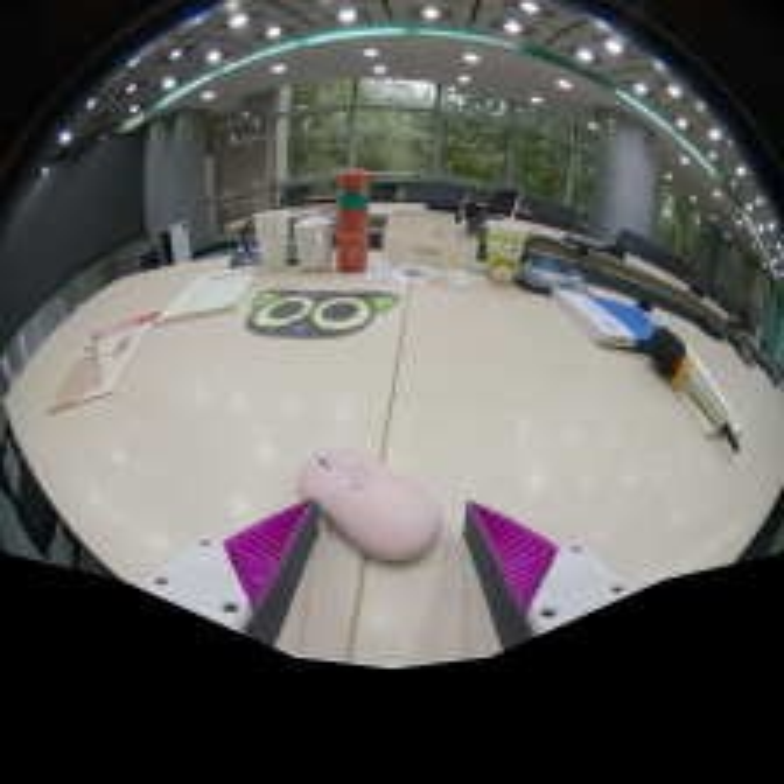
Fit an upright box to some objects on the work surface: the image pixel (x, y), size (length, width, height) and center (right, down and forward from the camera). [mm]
1. pink computer mouse: [383, 512], [98, 52, 27], [-17, 75, 194] mm

